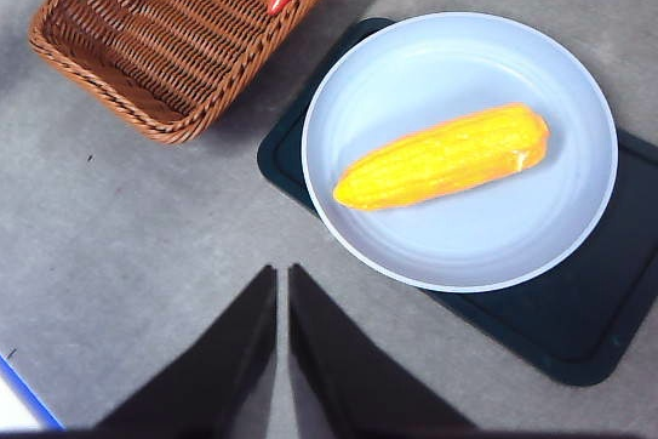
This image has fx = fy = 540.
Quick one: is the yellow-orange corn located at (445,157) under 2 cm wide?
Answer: no
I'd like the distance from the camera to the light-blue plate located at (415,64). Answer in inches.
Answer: I'd estimate 16.2 in.
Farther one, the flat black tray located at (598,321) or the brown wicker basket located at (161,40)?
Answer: That would be the brown wicker basket.
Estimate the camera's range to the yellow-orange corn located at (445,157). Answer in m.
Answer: The depth is 0.340 m.
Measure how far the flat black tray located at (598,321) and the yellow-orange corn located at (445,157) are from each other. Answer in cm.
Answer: My estimate is 13.1 cm.
